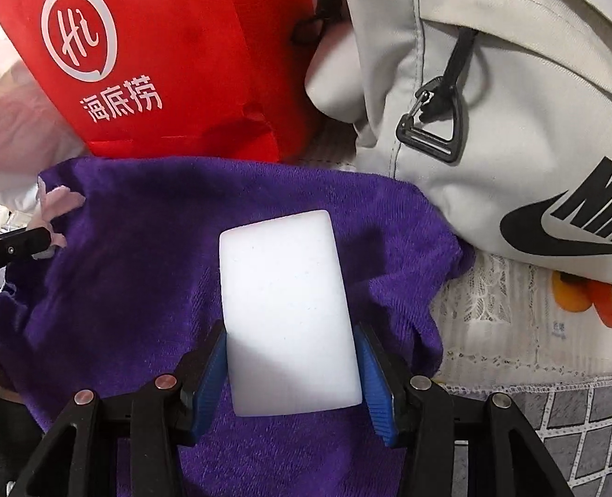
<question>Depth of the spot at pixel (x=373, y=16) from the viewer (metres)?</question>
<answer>0.096 meters</answer>
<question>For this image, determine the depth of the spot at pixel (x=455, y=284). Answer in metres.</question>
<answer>0.151 meters</answer>
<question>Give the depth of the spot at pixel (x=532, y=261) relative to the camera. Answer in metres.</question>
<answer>0.135 meters</answer>
